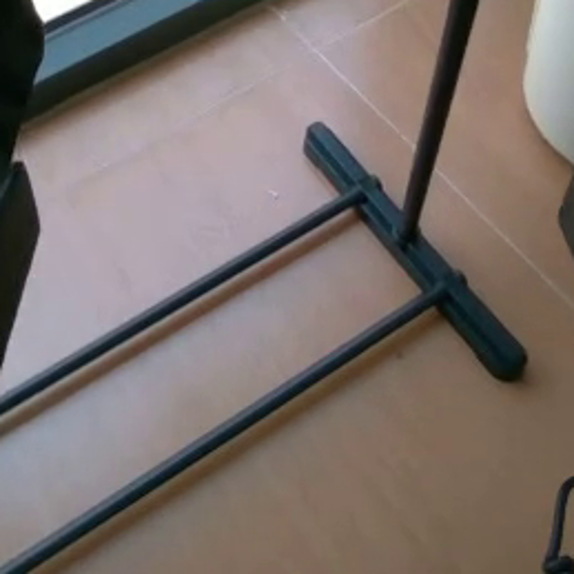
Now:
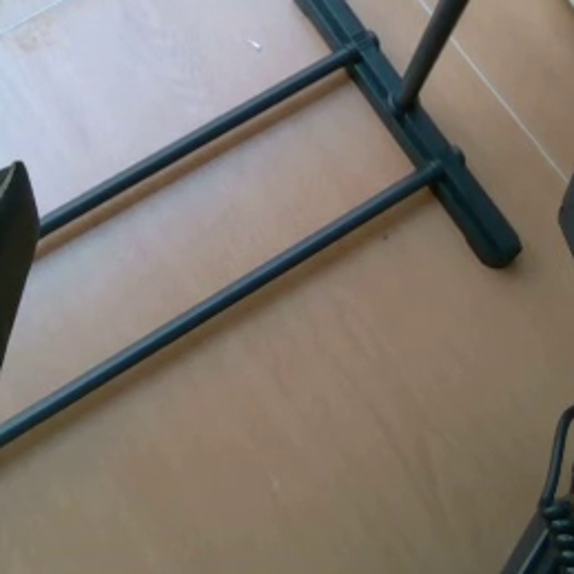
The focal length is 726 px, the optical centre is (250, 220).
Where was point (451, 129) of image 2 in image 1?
[451, 255]
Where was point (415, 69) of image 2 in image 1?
[410, 197]
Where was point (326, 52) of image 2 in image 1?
[336, 195]
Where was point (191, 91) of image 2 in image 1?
[218, 235]
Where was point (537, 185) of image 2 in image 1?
[537, 302]
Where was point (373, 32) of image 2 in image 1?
[375, 176]
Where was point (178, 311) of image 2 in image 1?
[208, 429]
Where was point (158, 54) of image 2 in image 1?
[189, 205]
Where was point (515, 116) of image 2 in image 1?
[510, 242]
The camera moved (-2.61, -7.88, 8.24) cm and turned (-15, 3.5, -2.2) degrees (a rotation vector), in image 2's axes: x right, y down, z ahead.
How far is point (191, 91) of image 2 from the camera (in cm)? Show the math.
Same point in image 1: (218, 235)
Lens distortion: small
Without the rotation = (218, 235) rotated by (15, -3.5, 2.2) degrees = (175, 39)
Parallax in y = 39 - 91 = -52 px
Pixels from centre = 39 - 220 = -181 px
Depth = (focal length * move down - pixels from centre * move ahead) / parallax = (726 * (-7.88) - (-181) * 8.24) / (-52) = (-5720.88 - (-1491.44)) / (-52) = -4229.44 / (-52) = 81.3 cm
